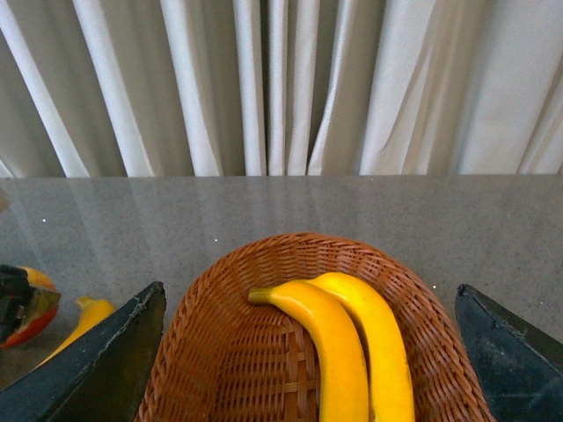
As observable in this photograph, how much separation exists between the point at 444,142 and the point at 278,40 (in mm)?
349

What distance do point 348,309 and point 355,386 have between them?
3.09 inches

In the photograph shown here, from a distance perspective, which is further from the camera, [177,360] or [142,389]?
[177,360]

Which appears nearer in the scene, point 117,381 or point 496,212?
point 117,381

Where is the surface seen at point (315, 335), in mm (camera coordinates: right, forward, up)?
(30, 307, -106)

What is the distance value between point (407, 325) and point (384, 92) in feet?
1.24

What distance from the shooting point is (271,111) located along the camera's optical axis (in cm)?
59.1

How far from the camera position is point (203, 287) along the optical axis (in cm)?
33.9

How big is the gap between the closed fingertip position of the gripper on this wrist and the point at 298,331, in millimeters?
265

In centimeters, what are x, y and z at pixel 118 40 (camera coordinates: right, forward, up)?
(-25.5, 54.2, 27.3)

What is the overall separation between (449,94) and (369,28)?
174 mm

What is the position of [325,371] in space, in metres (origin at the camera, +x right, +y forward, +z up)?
(0.035, 0.274, -0.123)

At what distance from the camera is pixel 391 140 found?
61.2cm

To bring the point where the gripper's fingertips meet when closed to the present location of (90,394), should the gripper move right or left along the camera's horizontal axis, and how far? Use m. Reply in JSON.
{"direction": "left", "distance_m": 0.044}

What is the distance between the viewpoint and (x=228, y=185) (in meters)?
0.65

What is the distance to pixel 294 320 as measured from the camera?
35.8cm

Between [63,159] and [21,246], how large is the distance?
22.8 centimetres

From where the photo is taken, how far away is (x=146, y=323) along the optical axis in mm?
86

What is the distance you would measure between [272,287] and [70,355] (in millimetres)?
305

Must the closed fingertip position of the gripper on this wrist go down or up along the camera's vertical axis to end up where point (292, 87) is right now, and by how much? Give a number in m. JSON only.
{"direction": "up", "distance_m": 0.229}

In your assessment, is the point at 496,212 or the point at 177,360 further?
the point at 496,212

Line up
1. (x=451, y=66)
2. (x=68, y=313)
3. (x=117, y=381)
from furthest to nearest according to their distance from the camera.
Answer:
(x=451, y=66), (x=68, y=313), (x=117, y=381)

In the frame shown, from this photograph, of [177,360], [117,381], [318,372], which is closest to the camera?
[117,381]

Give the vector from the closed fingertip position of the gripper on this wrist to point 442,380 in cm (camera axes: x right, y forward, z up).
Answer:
(11.9, 17.4, -10.8)

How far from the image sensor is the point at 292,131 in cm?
61.4

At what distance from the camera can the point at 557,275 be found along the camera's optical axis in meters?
0.43

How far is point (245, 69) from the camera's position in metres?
0.55
